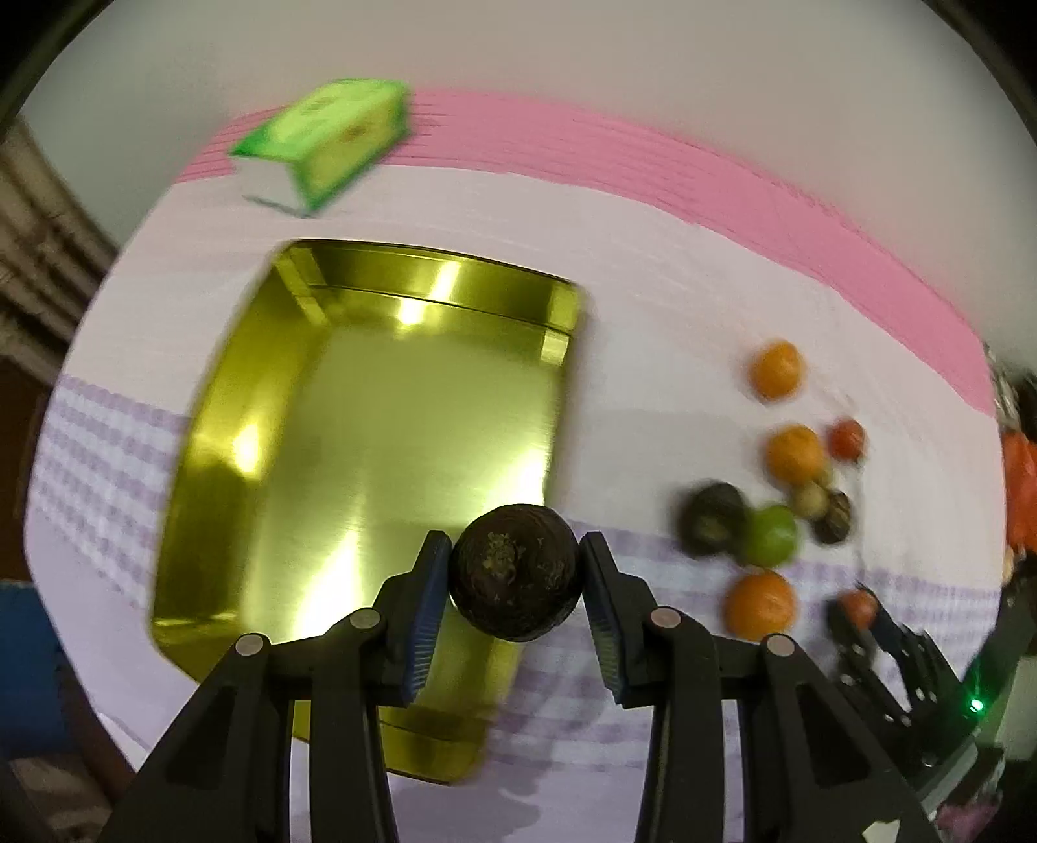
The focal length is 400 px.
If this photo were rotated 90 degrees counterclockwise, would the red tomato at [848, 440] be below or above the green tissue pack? above
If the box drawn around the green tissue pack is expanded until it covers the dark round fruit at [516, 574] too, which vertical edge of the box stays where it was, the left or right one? left
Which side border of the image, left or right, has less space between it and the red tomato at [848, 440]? right
